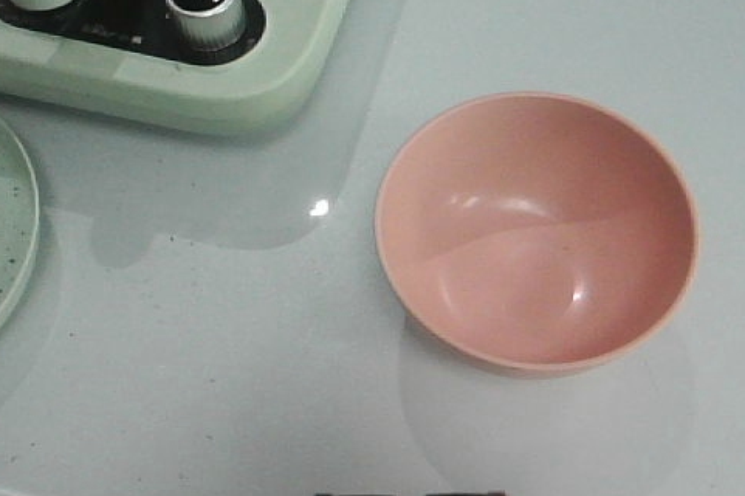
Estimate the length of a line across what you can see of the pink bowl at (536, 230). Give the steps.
Actual size ≈ 13.1 cm
Opposite edges: (392, 164), (679, 300)
Size in the image = √((679 − 392)² + (300 − 164)²) = 318 px
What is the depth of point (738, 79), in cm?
42.2
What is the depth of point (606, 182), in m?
0.36
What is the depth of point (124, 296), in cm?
36.9
